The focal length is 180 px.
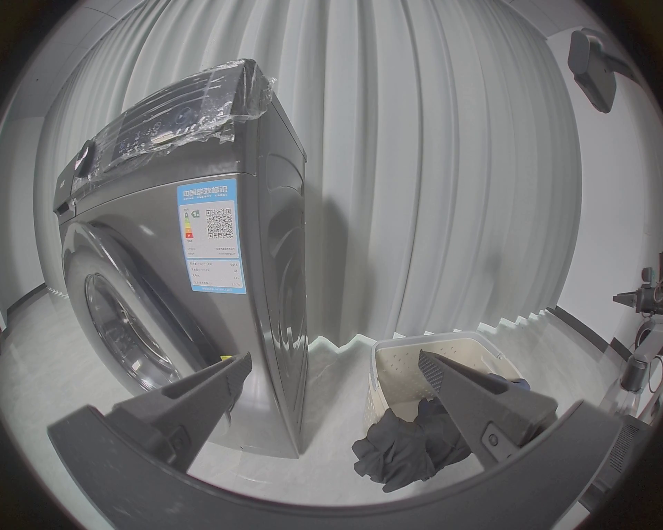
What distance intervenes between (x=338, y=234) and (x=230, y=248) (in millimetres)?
566

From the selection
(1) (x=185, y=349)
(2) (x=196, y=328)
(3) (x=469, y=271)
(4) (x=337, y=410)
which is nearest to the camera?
(1) (x=185, y=349)

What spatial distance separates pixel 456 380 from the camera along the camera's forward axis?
6.2 cm

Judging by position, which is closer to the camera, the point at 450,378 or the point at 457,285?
the point at 450,378

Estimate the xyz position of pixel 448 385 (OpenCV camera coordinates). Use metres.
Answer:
(0.057, 0.059, 0.067)

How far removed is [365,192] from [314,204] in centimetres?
20.4

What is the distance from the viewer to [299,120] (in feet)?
1.733

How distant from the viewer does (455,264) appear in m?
0.783

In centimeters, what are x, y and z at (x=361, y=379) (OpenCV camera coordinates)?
(13.2, 49.6, 69.3)

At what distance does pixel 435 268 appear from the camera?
2.421 feet

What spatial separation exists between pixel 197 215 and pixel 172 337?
13.1cm

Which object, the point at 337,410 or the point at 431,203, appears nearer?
the point at 337,410

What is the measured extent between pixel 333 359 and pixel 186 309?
30.26 inches

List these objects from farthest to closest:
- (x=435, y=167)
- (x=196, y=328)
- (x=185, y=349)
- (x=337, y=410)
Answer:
1. (x=435, y=167)
2. (x=337, y=410)
3. (x=196, y=328)
4. (x=185, y=349)

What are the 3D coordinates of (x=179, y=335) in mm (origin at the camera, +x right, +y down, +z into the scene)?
(-165, 77, 152)

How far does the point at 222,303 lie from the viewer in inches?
6.81

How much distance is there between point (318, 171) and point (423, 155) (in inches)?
18.08

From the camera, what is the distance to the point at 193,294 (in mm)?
170

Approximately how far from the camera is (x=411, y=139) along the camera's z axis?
56.6 centimetres

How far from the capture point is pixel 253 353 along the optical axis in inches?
7.77

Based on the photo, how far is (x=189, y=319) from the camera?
7.14 inches

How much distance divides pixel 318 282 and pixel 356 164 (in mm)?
510

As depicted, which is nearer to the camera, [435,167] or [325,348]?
[435,167]
